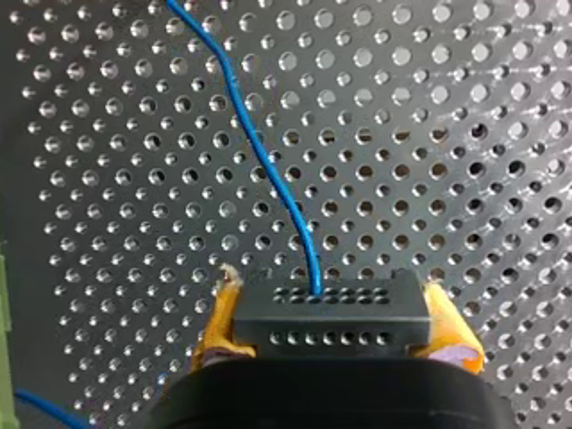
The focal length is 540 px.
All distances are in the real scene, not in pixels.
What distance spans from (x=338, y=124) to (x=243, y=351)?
0.660ft

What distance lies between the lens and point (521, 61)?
269mm

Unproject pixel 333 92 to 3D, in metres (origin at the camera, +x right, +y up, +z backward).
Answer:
(0.025, 0.066, -0.289)

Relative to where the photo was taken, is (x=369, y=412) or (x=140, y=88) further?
(x=140, y=88)

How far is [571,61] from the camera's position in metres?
0.27

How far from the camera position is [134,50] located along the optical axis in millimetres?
302

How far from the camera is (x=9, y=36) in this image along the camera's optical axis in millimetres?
313

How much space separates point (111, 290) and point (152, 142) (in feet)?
0.32

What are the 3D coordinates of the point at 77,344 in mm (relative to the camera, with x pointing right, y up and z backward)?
(-132, -83, -352)

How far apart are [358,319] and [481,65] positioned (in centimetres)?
21.2

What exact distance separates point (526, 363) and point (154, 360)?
0.23 m

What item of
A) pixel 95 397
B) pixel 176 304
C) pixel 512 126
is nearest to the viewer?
pixel 512 126

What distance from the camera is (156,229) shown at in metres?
0.33

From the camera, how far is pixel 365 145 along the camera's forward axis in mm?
293

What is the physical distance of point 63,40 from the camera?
1.010 ft

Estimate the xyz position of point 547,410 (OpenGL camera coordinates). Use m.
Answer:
(0.156, -0.116, -0.309)

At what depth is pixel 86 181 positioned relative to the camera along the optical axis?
32.6 centimetres

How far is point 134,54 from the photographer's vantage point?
30.3 cm

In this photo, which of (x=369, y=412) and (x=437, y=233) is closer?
(x=369, y=412)

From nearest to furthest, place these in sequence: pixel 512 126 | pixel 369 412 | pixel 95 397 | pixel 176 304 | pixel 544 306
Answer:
pixel 369 412
pixel 512 126
pixel 544 306
pixel 176 304
pixel 95 397

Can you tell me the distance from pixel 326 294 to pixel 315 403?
4.2 centimetres

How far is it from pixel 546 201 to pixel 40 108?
0.945 ft
